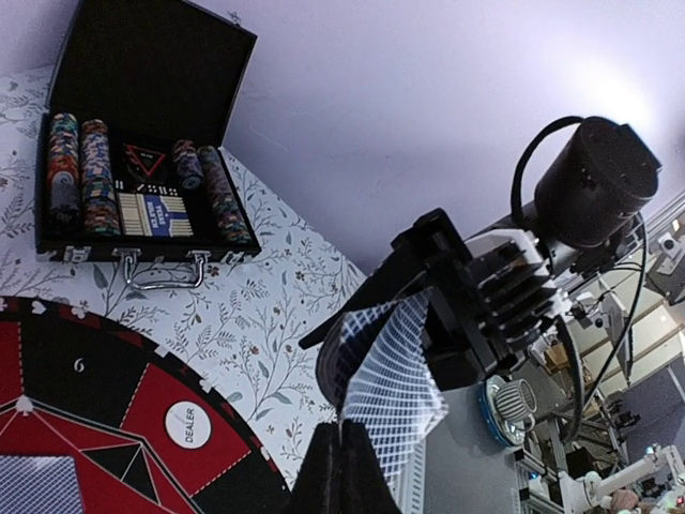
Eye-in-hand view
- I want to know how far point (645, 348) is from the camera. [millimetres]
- It's 3527mm away.
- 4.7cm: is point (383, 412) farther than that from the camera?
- Yep.
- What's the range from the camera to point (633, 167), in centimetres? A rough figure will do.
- Maybe 15cm.
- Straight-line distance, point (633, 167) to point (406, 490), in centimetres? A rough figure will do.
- Roughly 49cm.
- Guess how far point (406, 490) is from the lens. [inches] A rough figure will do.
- Estimated at 17in.
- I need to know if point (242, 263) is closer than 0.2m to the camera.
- Nope.
